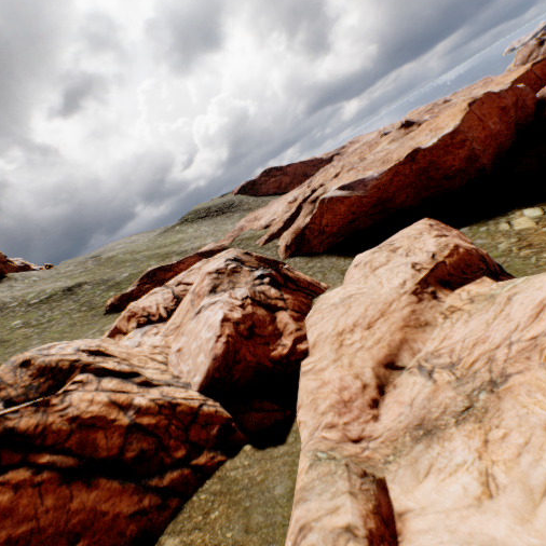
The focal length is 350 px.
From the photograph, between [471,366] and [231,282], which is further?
[231,282]

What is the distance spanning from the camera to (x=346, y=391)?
53.1 feet

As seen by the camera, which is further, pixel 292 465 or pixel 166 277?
pixel 166 277

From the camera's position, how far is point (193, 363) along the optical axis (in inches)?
801

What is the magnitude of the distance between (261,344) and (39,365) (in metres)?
11.8

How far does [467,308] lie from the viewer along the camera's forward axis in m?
17.5

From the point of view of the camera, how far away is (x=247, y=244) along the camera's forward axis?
157ft

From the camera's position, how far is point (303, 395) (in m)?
17.3

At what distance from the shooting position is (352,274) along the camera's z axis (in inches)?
1036

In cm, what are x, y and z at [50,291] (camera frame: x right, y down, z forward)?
(-3302, 279, 4968)

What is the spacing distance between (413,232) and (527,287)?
13970 millimetres

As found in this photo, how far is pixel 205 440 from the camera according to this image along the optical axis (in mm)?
15894

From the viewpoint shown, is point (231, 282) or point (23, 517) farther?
point (231, 282)

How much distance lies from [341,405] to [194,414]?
695 centimetres

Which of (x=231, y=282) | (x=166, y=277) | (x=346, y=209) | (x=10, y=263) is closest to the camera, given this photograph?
(x=231, y=282)

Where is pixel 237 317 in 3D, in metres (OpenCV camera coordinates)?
(-2.10, 2.64, 20.33)

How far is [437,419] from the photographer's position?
1292cm

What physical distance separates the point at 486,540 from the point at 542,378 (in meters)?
4.99

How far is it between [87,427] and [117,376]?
3.40 m

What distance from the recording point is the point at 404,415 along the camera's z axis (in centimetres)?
1421

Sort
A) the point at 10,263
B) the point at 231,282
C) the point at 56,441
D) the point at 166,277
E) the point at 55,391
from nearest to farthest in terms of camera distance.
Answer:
the point at 56,441 < the point at 55,391 < the point at 231,282 < the point at 166,277 < the point at 10,263

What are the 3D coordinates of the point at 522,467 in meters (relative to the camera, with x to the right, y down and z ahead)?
(6.77, 5.29, 9.75)

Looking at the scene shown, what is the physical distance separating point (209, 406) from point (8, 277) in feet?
202
